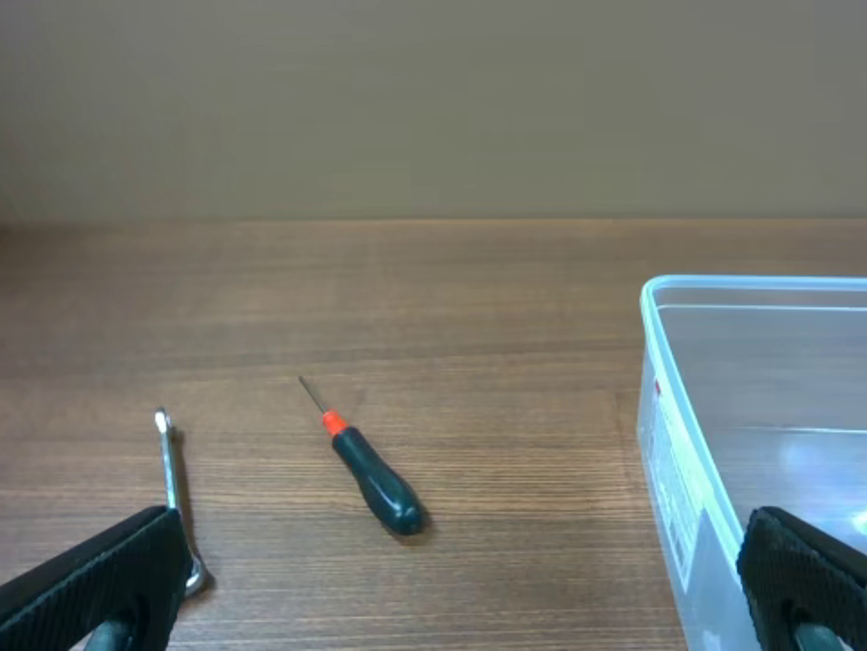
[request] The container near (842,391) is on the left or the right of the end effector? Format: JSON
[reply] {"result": "right"}
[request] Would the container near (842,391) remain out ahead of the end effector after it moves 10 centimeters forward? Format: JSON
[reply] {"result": true}
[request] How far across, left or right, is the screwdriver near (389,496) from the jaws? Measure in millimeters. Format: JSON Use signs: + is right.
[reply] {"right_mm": -40}
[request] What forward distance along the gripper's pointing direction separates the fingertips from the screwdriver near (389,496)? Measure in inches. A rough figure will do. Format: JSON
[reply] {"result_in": 6}
